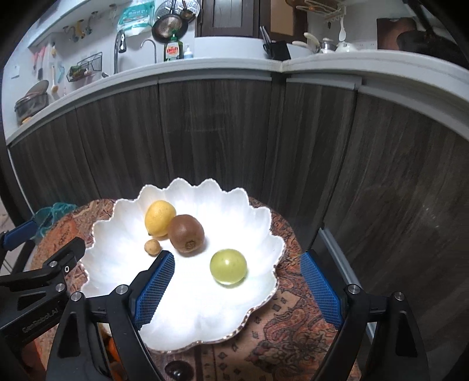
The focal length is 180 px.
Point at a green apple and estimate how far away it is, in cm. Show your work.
Location: (228, 266)
Edge pixels: (210, 270), (247, 265)
Apparent size = √((247 − 210)² + (270 − 265)²) = 37 px
True size ≈ 4.7 cm
Depth = focal length × true size / apparent size = 180 × 4.7 / 37 = 22.9 cm
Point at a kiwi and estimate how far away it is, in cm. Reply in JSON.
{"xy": [186, 233], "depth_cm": 24.5}
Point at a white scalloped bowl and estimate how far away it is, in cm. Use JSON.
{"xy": [188, 308], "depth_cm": 19.9}
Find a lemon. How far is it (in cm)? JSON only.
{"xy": [160, 217], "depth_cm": 26.8}
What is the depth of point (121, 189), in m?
0.704
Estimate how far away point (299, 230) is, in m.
0.528
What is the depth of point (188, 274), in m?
0.241
